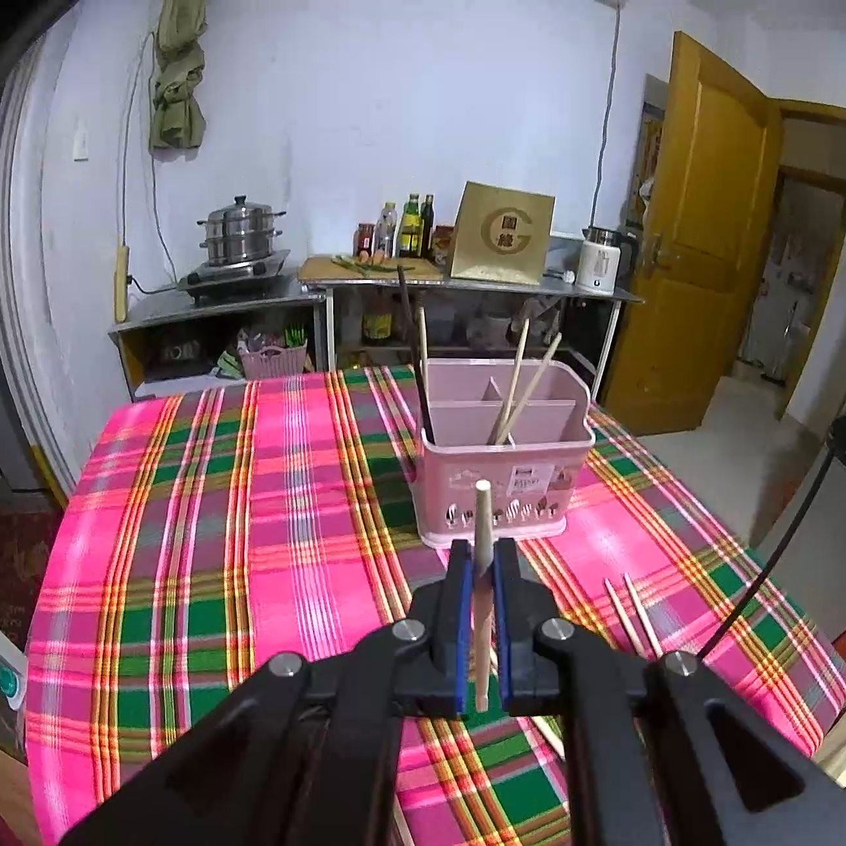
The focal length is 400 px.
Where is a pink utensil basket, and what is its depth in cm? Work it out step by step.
Location: (534, 471)
Edge pixels: (417, 453), (587, 453)
Span in pixels = 587 − 417 = 170 px
True span ≈ 14.2 cm
Distance from the camera = focal length × true span / span in pixels = 400 × 14.2 / 170 = 33.4 cm
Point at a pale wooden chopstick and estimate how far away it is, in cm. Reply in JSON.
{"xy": [628, 627], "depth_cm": 30.0}
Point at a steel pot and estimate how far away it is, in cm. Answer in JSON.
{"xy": [241, 230], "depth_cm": 93.8}
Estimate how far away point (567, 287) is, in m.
1.284
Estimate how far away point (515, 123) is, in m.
1.219
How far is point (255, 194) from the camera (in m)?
1.101
